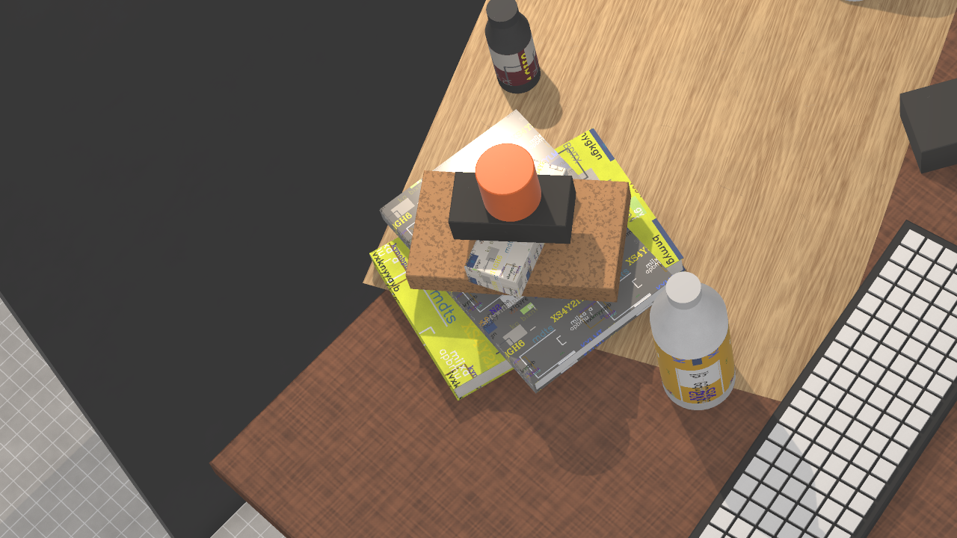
[request] I'd like the distance from the camera to the cylinder at (508, 182). Write numbers in words.
[reply] two hundred twenty centimetres
[request] What's the spatial distance between the bottle at (511, 47) and the spot at (478, 533)? Write numbers in words.
[reply] forty-seven centimetres
[request] Tell me the distance between the spot at (888, 491) and the cylinder at (508, 182). Write numbers in words.
[reply] forty-three centimetres
[request] Estimate the camera's range to the box at (527, 229). Write numbers in words.
[reply] two hundred twenty-five centimetres
